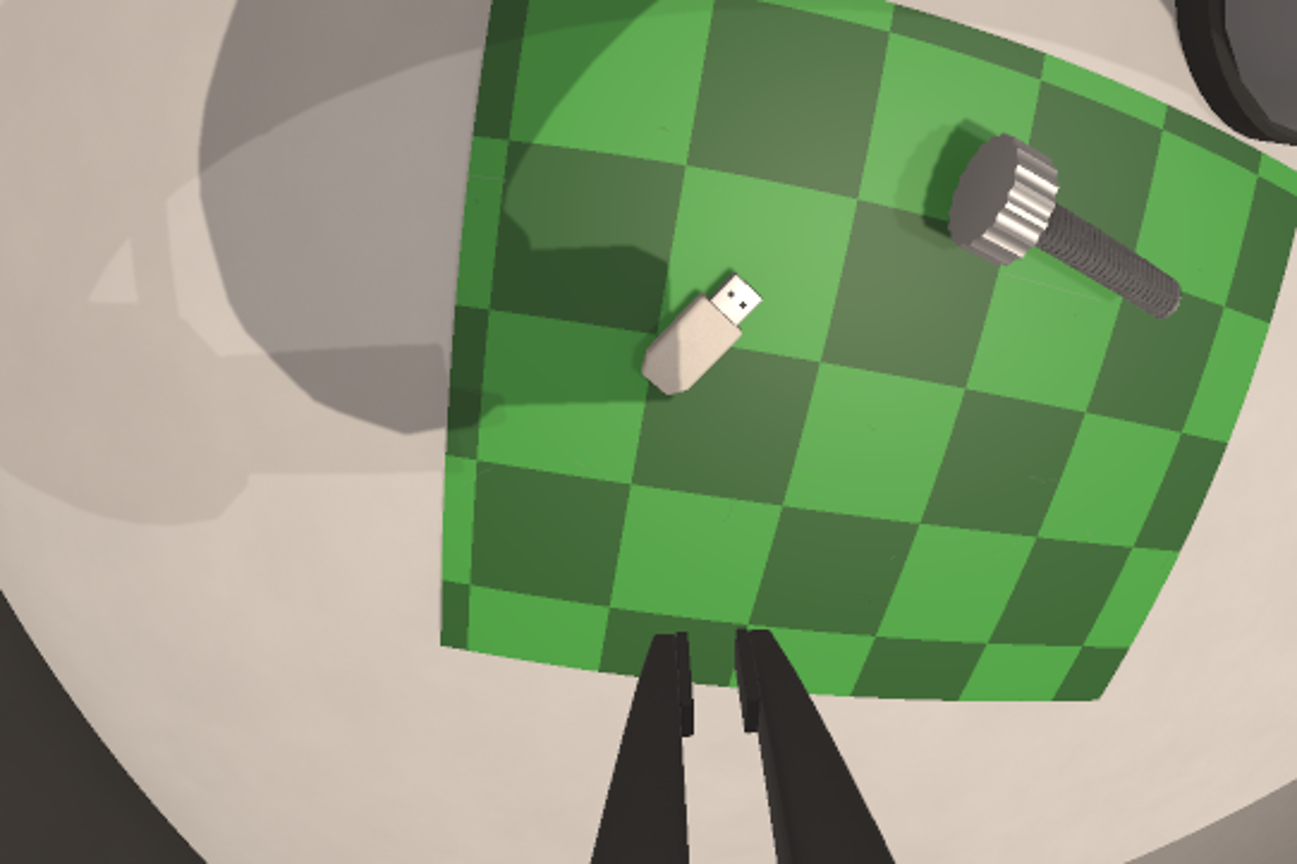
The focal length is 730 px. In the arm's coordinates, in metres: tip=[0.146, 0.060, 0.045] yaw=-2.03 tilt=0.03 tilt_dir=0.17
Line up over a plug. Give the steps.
Plug: at (699, 336)
Going straight down, the gripper lands at: (687, 410)
Error right in the image ≈ 0.005 m
Error up in the image ≈ 0.029 m
Image right, in the arm's axes = (cos(yaw), sin(yaw)) = (cos(-2.03), sin(-2.03)) = (-0.443, -0.896)
Image up, in the arm's axes = (-sin(yaw), cos(yaw)) = (0.896, -0.443)
Move = error right · image right + error up · image up = 0.005 · (-0.443, -0.896) + 0.029 · (0.896, -0.443) = (0.024, -0.017) m
Goal = tip + move = (0.146, 0.060) + (0.024, -0.017) = (0.170, 0.043) m
Length of the move = √(0.024² + (-0.017)²) = 0.029 m
Lined up to begin with (within 0.02 m)? 0.029 ≥ 0.02, so no
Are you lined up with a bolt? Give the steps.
Bolt: at (1018, 209)
Going straight down, the gripper lands at: (687, 410)
Error right in the image ≈ 0.093 m
Error up in the image ≈ 0.073 m
Image right, in the arm's axes = (cos(yaw), sin(yaw)) = (cos(-2.03), sin(-2.03)) = (-0.443, -0.896)
Image up, in the arm's axes = (-sin(yaw), cos(yaw)) = (0.896, -0.443)
Move = error right · image right + error up · image up = 0.093 · (-0.443, -0.896) + 0.073 · (0.896, -0.443) = (0.024, -0.116) m
Goal = tip + move = (0.146, 0.060) + (0.024, -0.116) = (0.170, -0.056) m
Length of the move = √(0.024² + (-0.116)²) = 0.118 m
Lined up (within 0.02 m)? 0.118 ≥ 0.02, so no
